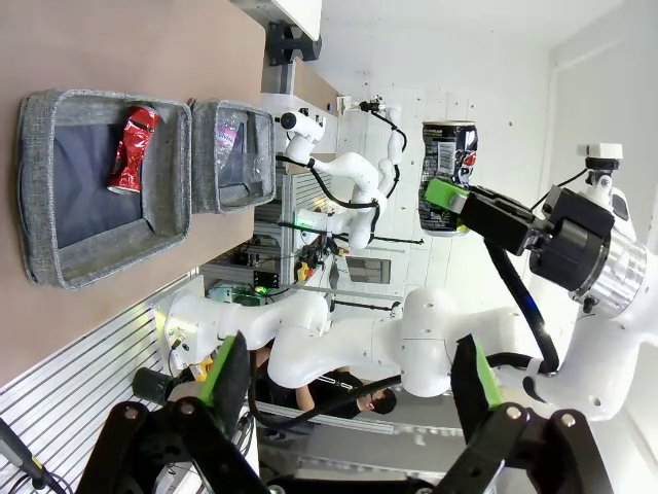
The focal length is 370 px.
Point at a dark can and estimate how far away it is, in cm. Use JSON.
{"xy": [450, 139], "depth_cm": 31.6}
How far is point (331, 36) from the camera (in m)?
3.348
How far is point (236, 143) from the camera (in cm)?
84.7
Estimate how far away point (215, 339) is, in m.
0.883
